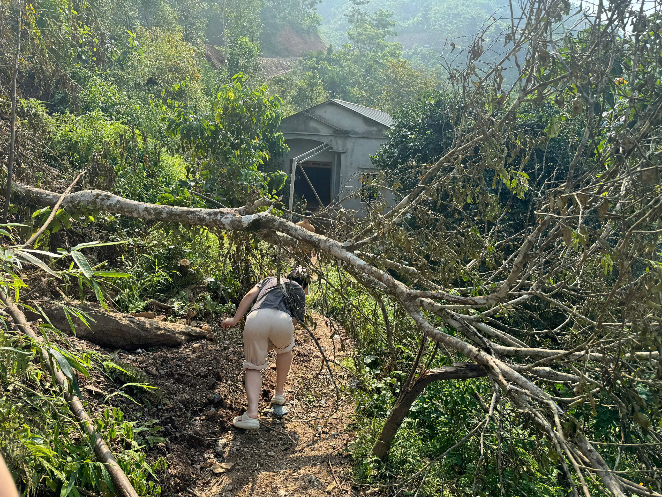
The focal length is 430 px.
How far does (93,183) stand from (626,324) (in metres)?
4.89

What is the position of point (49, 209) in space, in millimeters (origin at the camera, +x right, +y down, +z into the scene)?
(-2422, -337, 3729)

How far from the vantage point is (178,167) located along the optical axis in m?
9.05

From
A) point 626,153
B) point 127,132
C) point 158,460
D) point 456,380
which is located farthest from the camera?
point 127,132

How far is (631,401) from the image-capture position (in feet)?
6.48

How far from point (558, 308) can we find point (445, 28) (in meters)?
82.9

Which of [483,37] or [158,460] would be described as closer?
[158,460]

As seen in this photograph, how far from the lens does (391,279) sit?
298 cm

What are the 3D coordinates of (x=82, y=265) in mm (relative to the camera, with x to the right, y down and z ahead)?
(-1144, 80, 1991)

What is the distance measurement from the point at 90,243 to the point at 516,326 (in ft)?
19.4

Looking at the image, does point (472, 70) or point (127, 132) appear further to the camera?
point (127, 132)

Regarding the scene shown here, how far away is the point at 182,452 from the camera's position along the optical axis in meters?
3.21

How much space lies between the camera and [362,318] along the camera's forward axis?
468 centimetres

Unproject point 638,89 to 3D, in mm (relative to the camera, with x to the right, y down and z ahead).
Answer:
(1813, -937, 2553)

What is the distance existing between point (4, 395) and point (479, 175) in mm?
3464

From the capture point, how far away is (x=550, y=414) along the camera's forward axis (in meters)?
2.61

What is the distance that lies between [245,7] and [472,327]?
40.1m

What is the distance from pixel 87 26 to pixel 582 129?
911cm

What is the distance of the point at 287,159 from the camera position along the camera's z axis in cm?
1627

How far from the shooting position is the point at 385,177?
3812mm

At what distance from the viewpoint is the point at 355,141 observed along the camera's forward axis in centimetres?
1534

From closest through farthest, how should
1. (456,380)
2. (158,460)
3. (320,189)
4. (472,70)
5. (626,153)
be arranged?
(626,153) → (158,460) → (472,70) → (456,380) → (320,189)

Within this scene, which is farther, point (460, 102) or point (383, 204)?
point (460, 102)
